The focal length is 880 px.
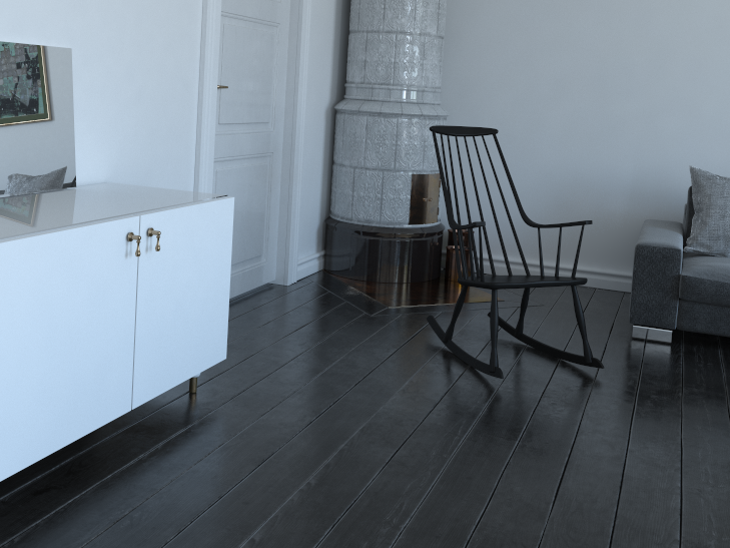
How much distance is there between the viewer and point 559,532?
8.19ft

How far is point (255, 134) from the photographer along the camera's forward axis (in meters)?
4.68

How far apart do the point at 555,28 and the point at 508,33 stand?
30 centimetres

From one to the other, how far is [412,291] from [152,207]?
3680 mm

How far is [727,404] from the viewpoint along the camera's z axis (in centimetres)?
365

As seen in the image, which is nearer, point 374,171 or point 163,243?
point 163,243

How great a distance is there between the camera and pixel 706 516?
2638 mm

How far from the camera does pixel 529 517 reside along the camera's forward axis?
2570 mm

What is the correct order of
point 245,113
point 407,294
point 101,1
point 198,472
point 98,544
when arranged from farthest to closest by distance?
point 407,294 → point 245,113 → point 101,1 → point 198,472 → point 98,544

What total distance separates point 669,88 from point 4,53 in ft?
12.8

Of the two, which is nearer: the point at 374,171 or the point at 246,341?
the point at 246,341

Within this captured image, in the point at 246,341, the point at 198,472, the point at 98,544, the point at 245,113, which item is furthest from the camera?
the point at 245,113

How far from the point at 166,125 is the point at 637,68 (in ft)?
9.88

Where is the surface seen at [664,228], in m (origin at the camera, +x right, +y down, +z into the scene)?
(1.65, -0.25, 4.87)

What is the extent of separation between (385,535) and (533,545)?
1.27ft

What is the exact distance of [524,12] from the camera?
5448 millimetres

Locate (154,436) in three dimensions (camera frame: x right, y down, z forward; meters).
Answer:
(-0.68, 0.52, 2.96)

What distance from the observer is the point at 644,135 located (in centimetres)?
534

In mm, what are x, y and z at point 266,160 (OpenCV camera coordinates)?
(-545, -626, 4864)

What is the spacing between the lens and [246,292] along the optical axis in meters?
4.95

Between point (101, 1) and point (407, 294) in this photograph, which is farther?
point (407, 294)

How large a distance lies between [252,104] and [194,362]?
1862mm

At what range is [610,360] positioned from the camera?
13.4 feet
